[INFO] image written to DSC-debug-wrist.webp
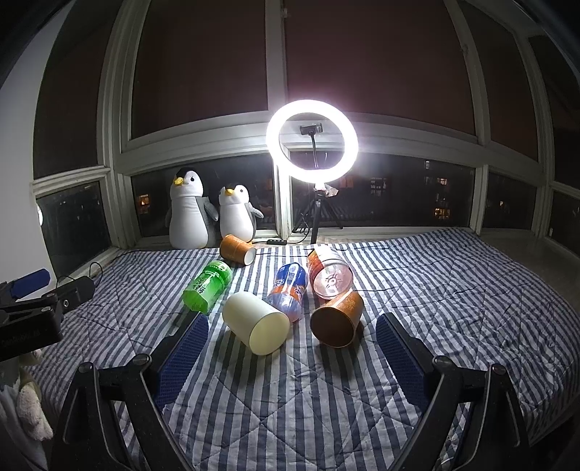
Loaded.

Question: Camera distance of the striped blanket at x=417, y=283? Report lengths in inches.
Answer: 17.9

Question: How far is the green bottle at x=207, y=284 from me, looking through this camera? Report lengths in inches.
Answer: 16.2

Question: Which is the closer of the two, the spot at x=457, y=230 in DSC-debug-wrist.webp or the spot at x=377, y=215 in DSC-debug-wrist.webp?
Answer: spot at x=457, y=230 in DSC-debug-wrist.webp

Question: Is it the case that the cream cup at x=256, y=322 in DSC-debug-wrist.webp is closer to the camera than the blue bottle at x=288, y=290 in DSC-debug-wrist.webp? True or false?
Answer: True.

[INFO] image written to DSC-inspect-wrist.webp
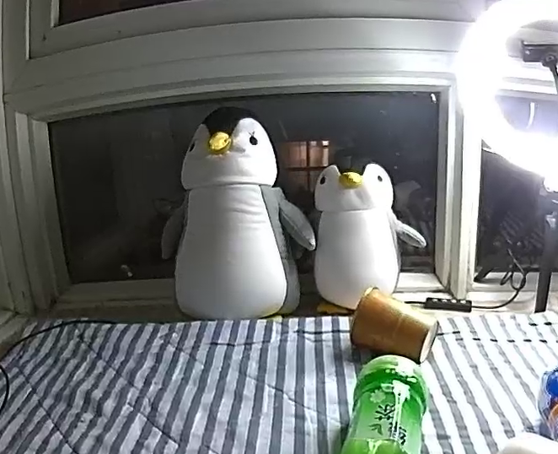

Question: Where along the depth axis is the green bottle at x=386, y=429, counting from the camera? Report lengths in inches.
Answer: 13.8

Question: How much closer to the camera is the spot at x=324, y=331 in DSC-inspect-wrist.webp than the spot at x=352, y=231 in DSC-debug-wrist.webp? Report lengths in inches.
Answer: 6.9

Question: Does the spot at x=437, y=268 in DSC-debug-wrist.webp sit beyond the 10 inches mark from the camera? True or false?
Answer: True.

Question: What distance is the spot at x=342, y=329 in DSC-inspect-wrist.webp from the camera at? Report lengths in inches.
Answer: 25.1

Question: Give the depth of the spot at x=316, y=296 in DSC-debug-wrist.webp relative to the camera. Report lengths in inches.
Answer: 18.0

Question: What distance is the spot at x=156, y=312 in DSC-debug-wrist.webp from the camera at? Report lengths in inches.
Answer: 15.9

